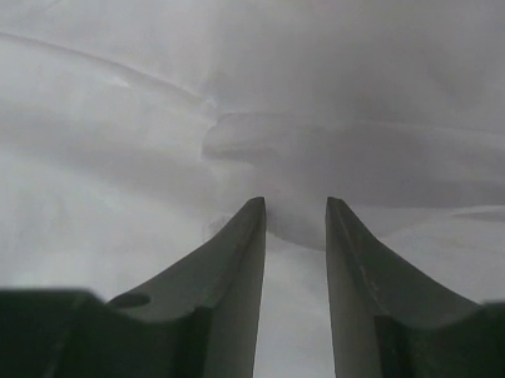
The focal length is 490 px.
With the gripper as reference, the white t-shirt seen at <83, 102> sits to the left.
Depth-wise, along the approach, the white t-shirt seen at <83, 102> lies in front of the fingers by 70 millimetres.
